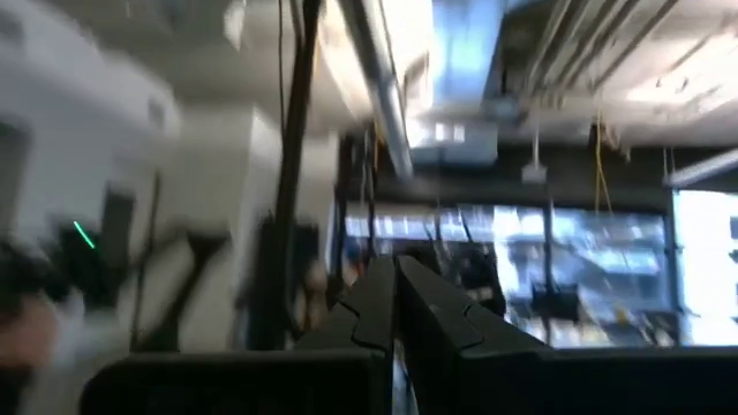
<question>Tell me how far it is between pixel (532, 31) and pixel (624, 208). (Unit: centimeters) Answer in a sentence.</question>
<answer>From pixel (532, 31) to pixel (624, 208) it is 244.3 cm.</answer>
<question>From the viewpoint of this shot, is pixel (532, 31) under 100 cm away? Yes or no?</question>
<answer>No.</answer>
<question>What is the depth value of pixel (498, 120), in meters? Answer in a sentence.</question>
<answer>The depth of pixel (498, 120) is 3.873 m.</answer>
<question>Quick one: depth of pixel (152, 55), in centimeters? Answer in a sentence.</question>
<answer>Along the camera's viewing axis, pixel (152, 55) is 319.5 cm out.</answer>
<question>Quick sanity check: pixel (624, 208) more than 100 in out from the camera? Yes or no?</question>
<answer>Yes.</answer>
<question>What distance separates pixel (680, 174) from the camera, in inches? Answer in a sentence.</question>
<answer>Looking through the camera, pixel (680, 174) is about 159.6 in away.</answer>
